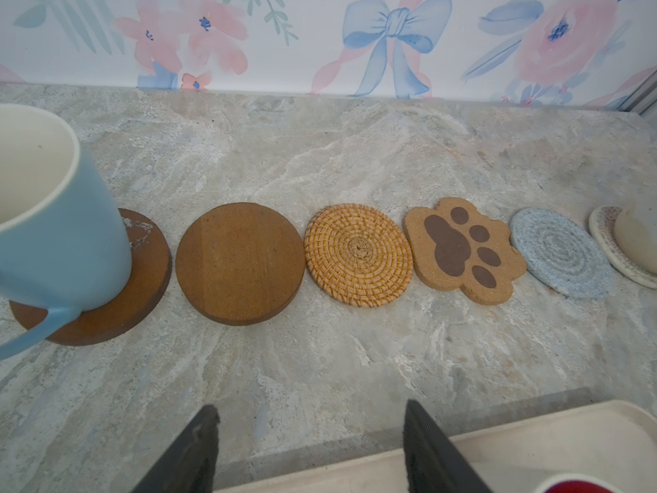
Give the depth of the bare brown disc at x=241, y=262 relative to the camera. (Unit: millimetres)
~237 mm

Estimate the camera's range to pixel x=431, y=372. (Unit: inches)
~9.2 in

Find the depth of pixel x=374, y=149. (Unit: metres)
~0.366 m

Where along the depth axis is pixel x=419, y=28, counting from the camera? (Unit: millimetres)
~402 mm

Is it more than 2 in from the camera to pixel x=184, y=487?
yes

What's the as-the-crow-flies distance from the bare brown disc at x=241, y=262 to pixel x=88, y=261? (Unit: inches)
~4.1 in

